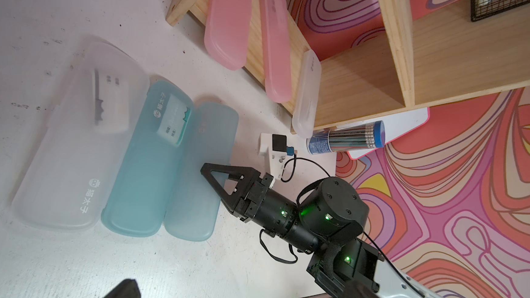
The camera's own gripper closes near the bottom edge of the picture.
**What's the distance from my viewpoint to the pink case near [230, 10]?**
About 31.9 cm

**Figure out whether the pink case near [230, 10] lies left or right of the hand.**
Left

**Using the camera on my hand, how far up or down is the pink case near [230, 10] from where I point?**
Up: 16.1 cm

